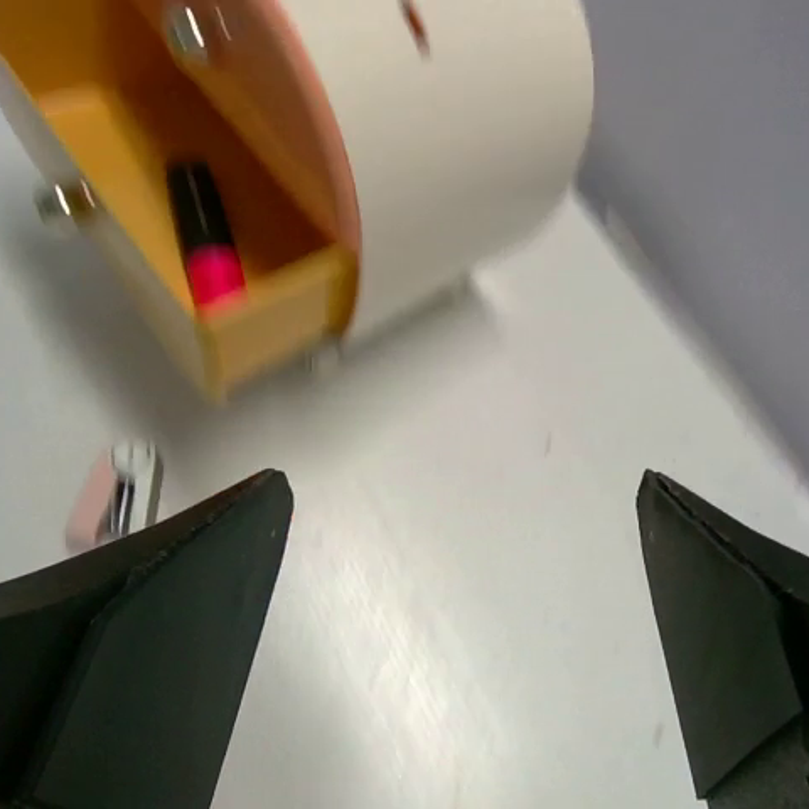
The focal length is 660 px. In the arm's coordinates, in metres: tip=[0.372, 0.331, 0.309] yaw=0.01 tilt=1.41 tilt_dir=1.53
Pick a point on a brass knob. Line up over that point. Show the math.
Brass knob: pixel (64, 203)
Spot straight below the gripper: (341, 668)
Error right in the image ≈ -0.165 m
Error up in the image ≈ 0.178 m
Image right, in the arm's axes = (cos(yaw), sin(yaw)) = (cos(0.01), sin(0.01)) = (1.000, 0.010)
Image up, in the arm's axes = (-sin(yaw), cos(yaw)) = (-0.010, 1.000)
Move = error right × image right + error up × image up = -0.165 × (1.000, 0.010) + 0.178 × (-0.010, 1.000) = (-0.167, 0.176) m
New position = tip + move = (0.372, 0.331) + (-0.167, 0.176) = (0.205, 0.507) m
Length of the move = √((-0.167)² + 0.176²) = 0.243 m
Lined up before the move (within 0.02 m)? 0.243 ≥ 0.02, so no
